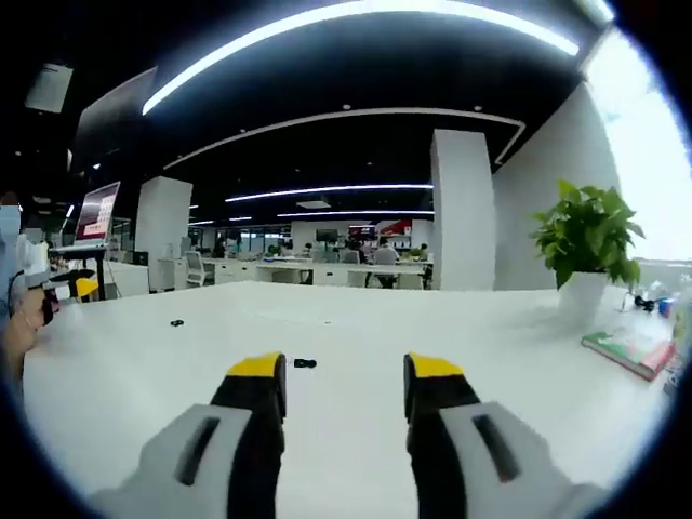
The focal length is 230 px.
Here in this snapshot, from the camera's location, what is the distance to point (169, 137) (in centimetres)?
219.6

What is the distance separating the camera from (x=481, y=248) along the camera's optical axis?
1993mm

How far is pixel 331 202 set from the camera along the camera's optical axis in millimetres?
4194

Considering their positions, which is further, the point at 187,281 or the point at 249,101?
the point at 187,281

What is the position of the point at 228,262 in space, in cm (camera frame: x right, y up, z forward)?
(-143.7, -4.5, 261.1)

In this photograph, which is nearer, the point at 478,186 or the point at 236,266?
the point at 478,186

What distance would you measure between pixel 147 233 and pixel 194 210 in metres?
1.490

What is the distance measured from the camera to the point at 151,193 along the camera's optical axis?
10.148ft

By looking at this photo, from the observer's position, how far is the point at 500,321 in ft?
1.525

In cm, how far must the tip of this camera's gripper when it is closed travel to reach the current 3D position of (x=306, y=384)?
16.6

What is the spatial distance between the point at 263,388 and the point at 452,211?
236.0 centimetres

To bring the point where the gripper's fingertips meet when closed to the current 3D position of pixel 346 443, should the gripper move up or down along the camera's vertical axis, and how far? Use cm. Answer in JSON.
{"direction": "down", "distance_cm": 10.2}

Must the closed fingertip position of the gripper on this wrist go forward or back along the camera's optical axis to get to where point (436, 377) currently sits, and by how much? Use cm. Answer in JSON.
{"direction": "back", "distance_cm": 4.7}

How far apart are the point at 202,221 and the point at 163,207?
42.64 inches

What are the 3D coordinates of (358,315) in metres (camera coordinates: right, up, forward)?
(0.037, -0.147, 0.585)

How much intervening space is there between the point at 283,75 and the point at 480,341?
230.3cm

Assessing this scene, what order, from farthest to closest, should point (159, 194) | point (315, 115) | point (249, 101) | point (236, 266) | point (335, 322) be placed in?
point (159, 194)
point (236, 266)
point (315, 115)
point (249, 101)
point (335, 322)

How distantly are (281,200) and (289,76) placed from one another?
9.103ft

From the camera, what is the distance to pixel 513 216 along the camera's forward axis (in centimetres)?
221.7

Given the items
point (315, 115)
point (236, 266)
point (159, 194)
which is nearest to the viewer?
point (315, 115)

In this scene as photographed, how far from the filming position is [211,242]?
4268mm

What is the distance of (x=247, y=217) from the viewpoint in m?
4.259

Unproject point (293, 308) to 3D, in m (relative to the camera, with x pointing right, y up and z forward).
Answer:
(-0.145, -0.144, 0.638)

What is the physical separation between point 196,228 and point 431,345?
5292 millimetres

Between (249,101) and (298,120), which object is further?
(298,120)

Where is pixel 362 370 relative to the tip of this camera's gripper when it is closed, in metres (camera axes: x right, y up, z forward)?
(0.014, -0.099, 0.164)

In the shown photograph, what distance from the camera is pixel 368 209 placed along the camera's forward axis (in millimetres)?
4079
